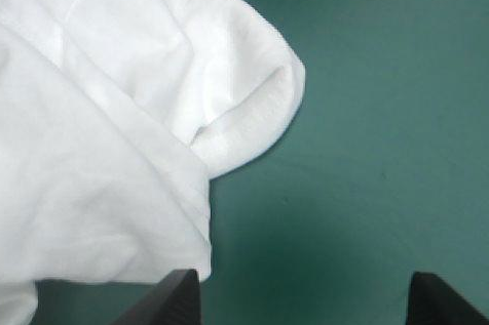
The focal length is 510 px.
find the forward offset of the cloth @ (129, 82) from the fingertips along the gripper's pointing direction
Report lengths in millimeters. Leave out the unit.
128
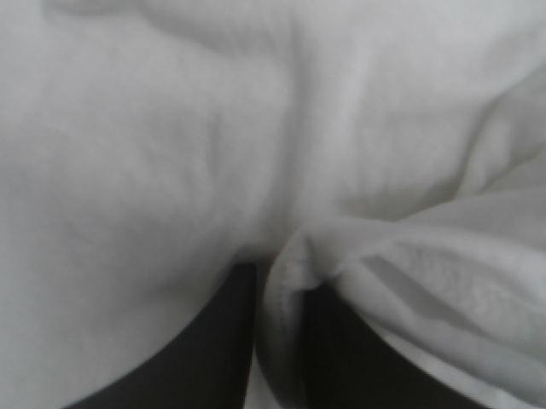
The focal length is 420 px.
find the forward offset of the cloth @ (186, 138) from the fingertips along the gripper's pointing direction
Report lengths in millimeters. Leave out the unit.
12
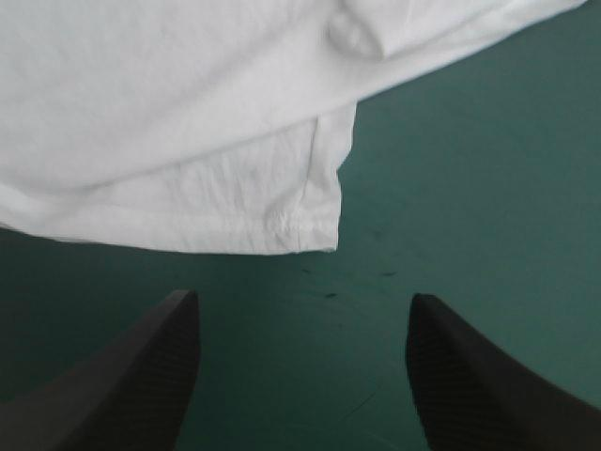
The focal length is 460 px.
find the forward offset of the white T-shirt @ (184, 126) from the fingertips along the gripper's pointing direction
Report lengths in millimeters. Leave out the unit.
121
